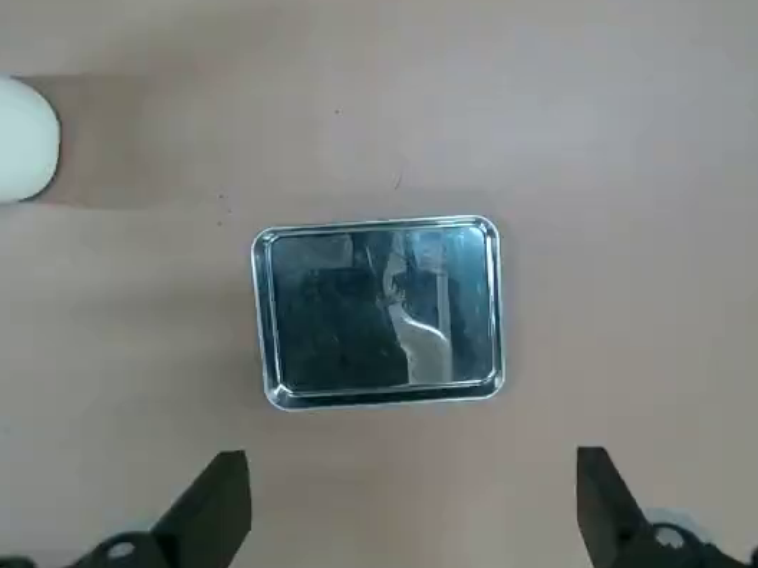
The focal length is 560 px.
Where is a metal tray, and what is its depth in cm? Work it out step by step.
Location: (381, 311)
Edge pixels: (258, 320), (500, 305)
Apparent size = sqrt((500 - 258)^2 + (320 - 305)^2) = 242 px
True size: about 26.8 cm
Depth = focal length * true size / apparent size = 560 * 26.8 / 242 = 62.0 cm
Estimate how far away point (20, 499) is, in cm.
63.6
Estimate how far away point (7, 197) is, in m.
0.549
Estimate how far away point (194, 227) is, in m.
0.605
